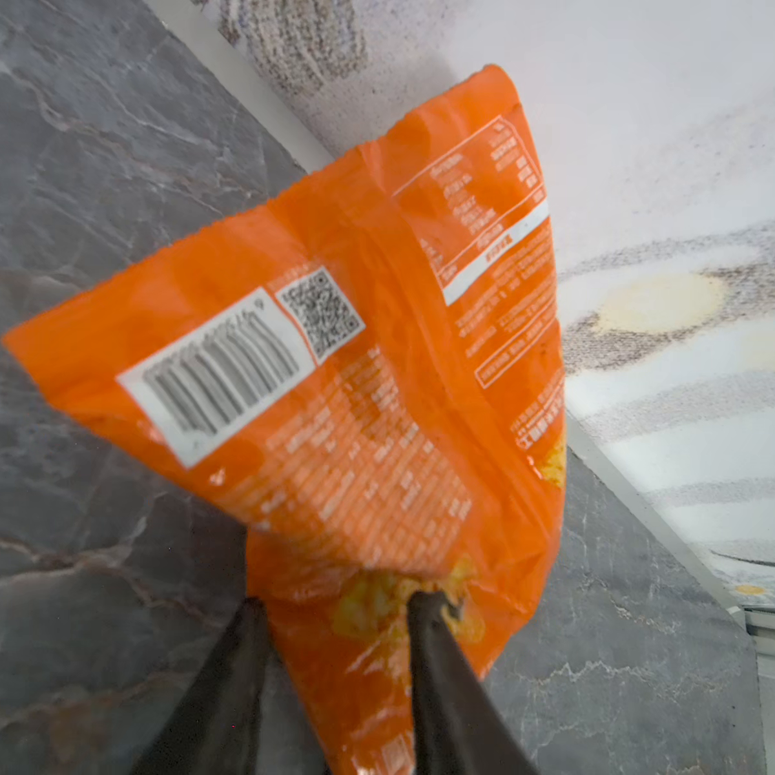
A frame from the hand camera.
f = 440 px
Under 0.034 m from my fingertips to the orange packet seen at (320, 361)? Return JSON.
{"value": false}
